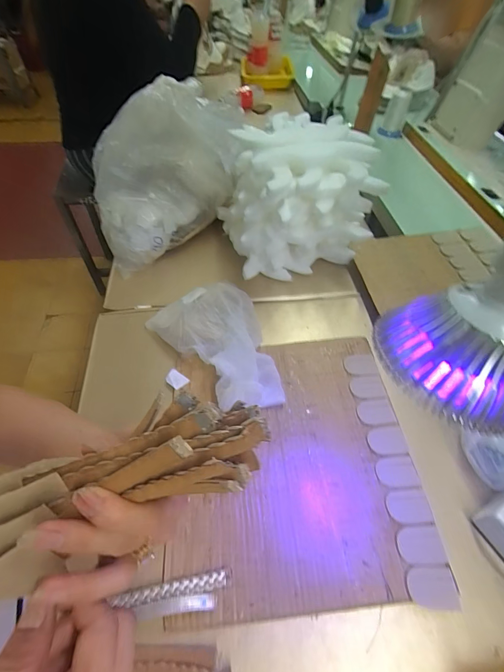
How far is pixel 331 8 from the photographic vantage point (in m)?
1.253

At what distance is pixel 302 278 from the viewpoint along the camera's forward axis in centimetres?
57.1

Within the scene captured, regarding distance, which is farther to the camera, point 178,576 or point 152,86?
point 152,86

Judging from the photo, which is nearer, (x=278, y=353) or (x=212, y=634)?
(x=212, y=634)

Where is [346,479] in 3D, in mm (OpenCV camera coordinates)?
(110, 166, 366)

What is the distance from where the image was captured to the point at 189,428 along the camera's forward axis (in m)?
0.171

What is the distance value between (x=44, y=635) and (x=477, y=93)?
1.121 metres

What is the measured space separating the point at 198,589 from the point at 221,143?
23.87 inches

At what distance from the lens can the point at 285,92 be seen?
1.049m

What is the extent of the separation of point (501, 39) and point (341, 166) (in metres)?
0.587

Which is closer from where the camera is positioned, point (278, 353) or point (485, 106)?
point (278, 353)

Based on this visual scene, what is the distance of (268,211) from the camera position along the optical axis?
0.486 meters

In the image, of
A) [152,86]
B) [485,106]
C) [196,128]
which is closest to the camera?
[152,86]

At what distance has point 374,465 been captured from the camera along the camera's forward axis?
1.230ft

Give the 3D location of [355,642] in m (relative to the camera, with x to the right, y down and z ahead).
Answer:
(0.095, 0.281, 0.288)

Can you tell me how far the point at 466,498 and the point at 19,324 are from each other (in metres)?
1.588

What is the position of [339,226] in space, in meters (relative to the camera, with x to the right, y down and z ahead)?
(0.140, -0.176, 0.505)

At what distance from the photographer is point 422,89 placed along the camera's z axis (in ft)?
3.046

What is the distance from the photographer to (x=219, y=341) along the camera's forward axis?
430 millimetres

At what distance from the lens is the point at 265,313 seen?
0.522 metres

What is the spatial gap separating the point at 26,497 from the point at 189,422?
0.300ft

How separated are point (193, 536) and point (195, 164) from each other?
1.764ft

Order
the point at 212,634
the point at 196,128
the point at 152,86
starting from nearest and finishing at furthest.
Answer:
the point at 212,634, the point at 152,86, the point at 196,128
